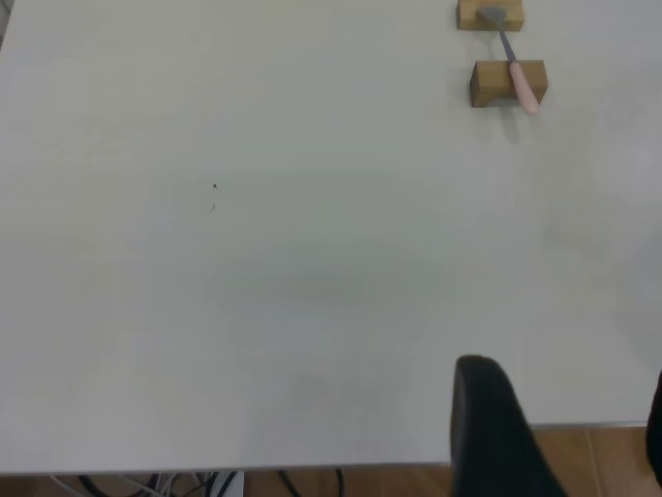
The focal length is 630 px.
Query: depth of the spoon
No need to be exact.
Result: 54 cm.
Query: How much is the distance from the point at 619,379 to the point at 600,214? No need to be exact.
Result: 14 cm.
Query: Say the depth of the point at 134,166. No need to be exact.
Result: 55 cm.
